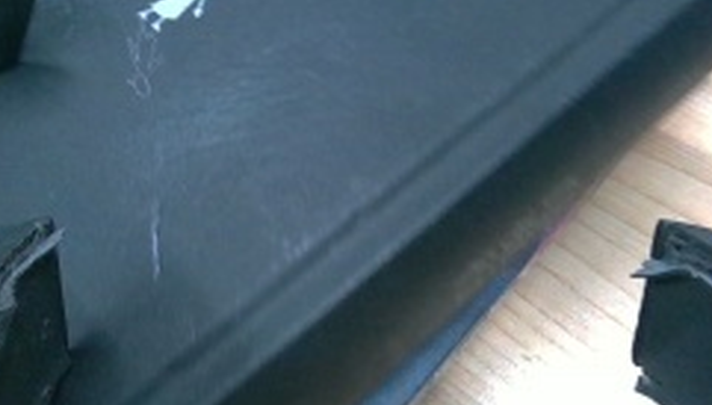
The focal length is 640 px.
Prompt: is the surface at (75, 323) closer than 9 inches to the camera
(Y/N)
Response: Y

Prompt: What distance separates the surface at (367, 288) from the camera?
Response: about 92 millimeters

